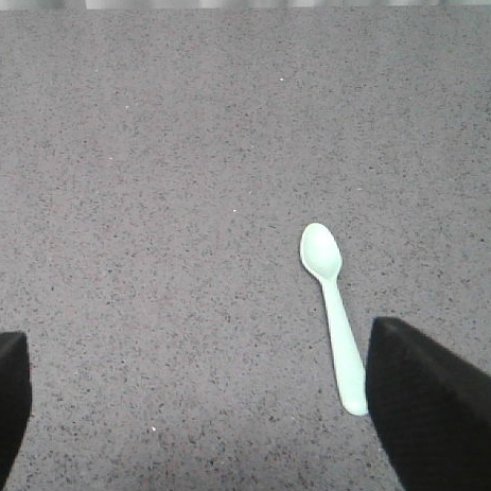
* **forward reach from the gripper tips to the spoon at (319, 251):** 0.290 m.
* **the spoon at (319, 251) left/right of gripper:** Right.
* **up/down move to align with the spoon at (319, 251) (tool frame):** 0.106 m down.
